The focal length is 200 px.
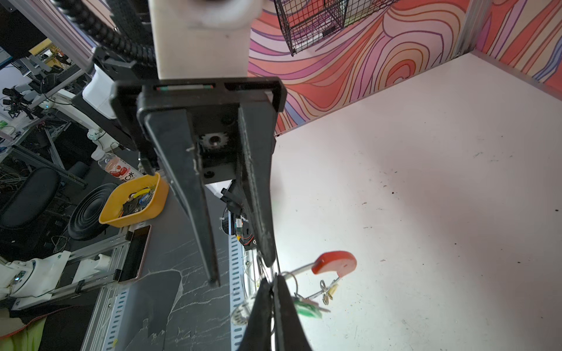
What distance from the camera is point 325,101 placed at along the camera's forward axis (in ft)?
2.35

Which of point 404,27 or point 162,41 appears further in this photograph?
point 404,27

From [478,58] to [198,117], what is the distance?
86.0cm

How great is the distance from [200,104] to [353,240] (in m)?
0.44

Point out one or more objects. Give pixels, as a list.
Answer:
- green-tagged key (305, 309)
- red segment (334, 262)
- yellow-tagged key (331, 290)

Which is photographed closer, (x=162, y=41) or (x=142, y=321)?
(x=162, y=41)

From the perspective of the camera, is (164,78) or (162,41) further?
(164,78)

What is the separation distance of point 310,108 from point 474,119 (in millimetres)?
443

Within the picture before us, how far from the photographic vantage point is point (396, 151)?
515 millimetres

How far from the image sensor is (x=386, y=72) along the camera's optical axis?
673 mm

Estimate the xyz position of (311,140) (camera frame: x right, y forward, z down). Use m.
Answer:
(0.139, 0.642, -0.106)

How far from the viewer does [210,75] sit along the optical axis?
0.12 meters

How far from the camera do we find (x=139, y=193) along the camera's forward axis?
2.530ft

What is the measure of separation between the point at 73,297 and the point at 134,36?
2.961 feet

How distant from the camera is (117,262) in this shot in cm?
64.5

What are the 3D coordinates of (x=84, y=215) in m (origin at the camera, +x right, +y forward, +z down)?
(-1.048, 1.120, 0.212)

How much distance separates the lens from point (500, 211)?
1.229 ft

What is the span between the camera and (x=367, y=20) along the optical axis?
556 mm
